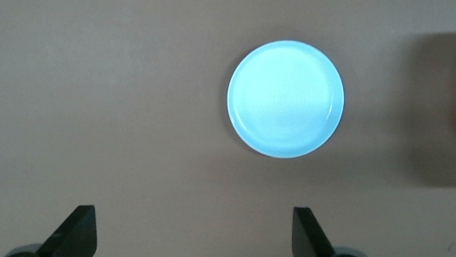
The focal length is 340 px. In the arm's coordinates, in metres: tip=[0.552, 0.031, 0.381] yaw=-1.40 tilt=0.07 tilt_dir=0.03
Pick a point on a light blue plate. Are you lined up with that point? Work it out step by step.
Light blue plate: at (285, 91)
Spot straight below the gripper: (207, 132)
Gap right in the picture ≈ 0.130 m
Gap up in the picture ≈ 0.065 m
Picture right, in the arm's axes = (cos(yaw), sin(yaw)) = (cos(-1.40), sin(-1.40)) = (0.170, -0.985)
Picture up, in the arm's axes = (-sin(yaw), cos(yaw)) = (0.985, 0.170)
Move = gap right × picture right + gap up × picture up = 0.130 × (0.170, -0.985) + 0.065 × (0.985, 0.170) = (0.086, -0.117) m
Goal = tip + move = (0.552, 0.031) + (0.086, -0.117) = (0.638, -0.086) m
Length of the move = √(0.086² + (-0.117)²) = 0.145 m
Lined up (within 0.02 m)? 0.145 ≥ 0.02, so no
